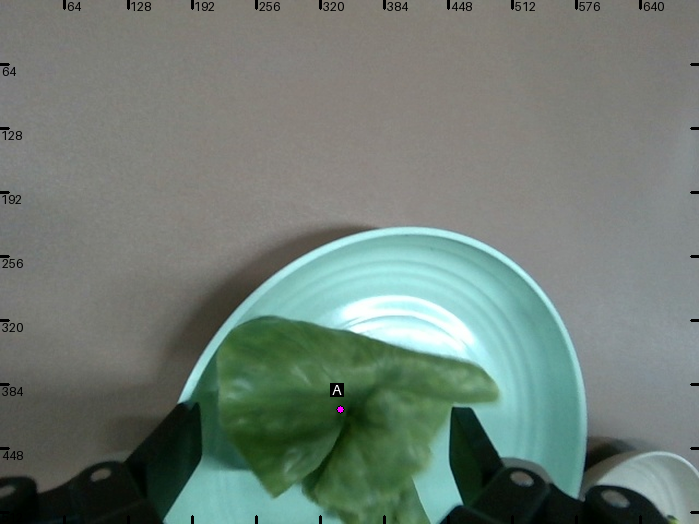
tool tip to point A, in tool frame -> Right 0.2 in, up 0.3 in, back 0.1 in
